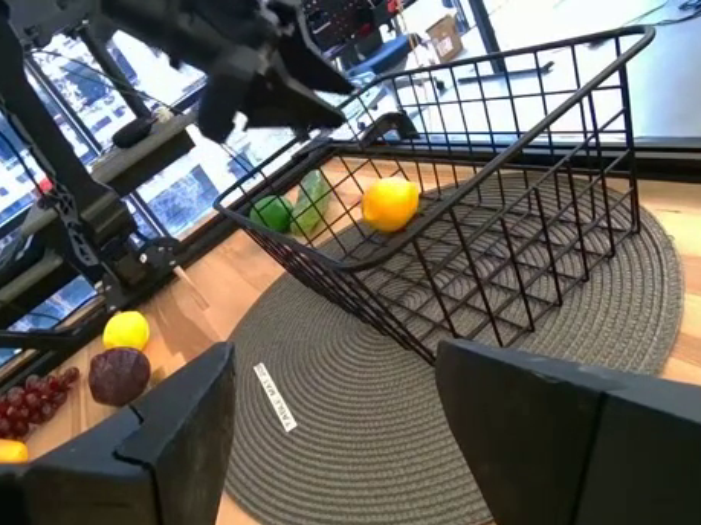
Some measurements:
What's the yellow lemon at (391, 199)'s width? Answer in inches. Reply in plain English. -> The estimated width of the yellow lemon at (391, 199) is 2.1 in.
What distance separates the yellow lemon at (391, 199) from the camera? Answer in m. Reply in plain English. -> The estimated depth of the yellow lemon at (391, 199) from the camera is 0.484 m.
